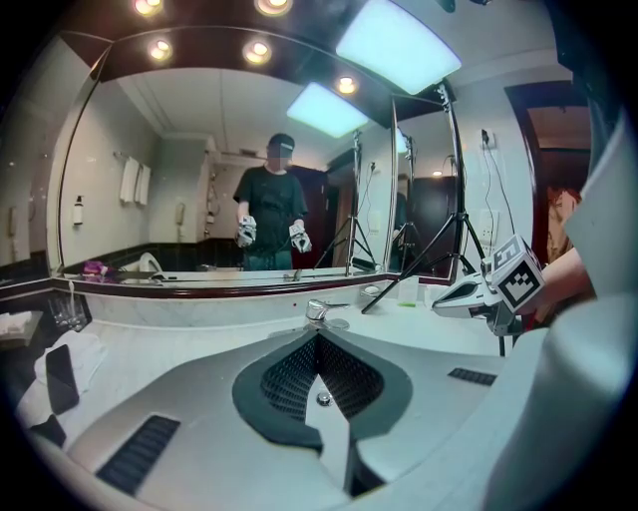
How far is the spot at column 300, row 219 from me, looking through this camera? around 43.3 inches
which is nearer, the spot at column 202, row 282 or the spot at column 277, row 332 the spot at column 277, row 332
Find the distance between the spot at column 277, row 239 and the camera. around 42.5 inches
Estimate how far from the lens the spot at column 215, row 312 is. around 14.8 inches
Estimate depth: the spot at column 307, row 378. around 3.4 inches
how far away is the spot at column 307, row 378 from the spot at column 277, row 332 around 14.7 inches
Could you estimate how far the spot at column 182, row 192 is from the camera? around 48.5 inches
